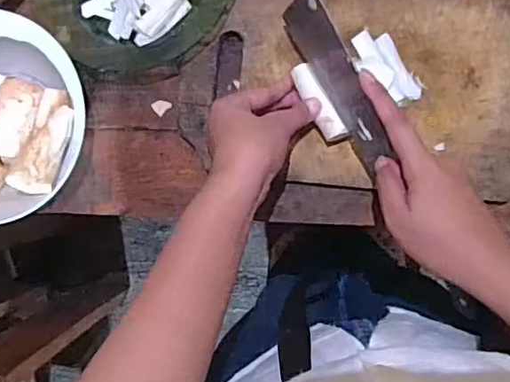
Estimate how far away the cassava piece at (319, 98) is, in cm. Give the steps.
Endpoints: (295, 66), (339, 141)
Real size: about 7.4 cm
Apparent size = sqrt((339 - 295)^2 + (141 - 66)^2) = 87 px
Focal length: about 580 px
Distance = focal length * real size / apparent size = 580 * 7.4 / 87 = 49.3 cm
